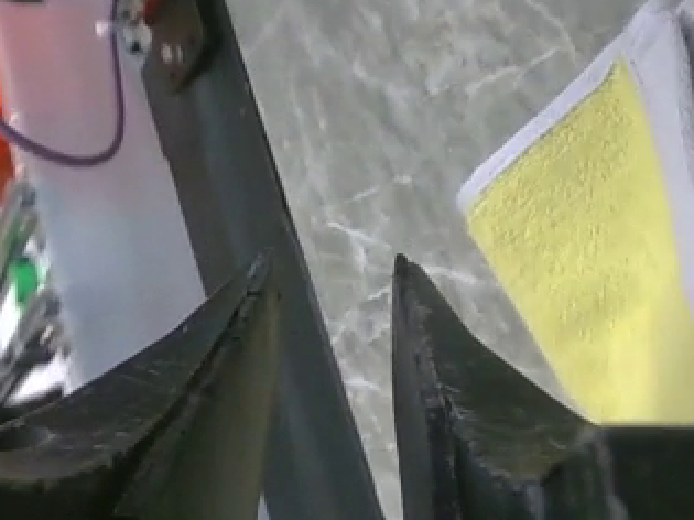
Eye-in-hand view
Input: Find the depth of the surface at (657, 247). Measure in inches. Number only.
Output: 8.6
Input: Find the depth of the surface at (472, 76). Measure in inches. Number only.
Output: 11.7
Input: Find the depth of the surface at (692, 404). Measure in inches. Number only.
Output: 8.4
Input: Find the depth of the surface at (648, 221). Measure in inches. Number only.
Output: 8.6
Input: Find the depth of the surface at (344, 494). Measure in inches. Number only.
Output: 16.7
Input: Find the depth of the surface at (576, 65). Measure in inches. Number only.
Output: 10.1
